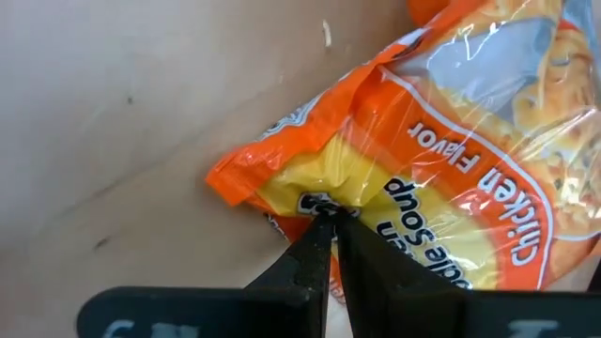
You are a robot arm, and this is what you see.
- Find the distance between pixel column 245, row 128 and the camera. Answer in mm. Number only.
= 98
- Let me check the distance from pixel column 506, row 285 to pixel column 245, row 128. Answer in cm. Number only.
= 11.9
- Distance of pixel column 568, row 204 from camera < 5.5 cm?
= no
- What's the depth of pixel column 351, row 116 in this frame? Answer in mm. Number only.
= 104
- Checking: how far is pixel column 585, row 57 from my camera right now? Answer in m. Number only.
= 0.122
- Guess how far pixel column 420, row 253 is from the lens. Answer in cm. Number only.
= 11.6
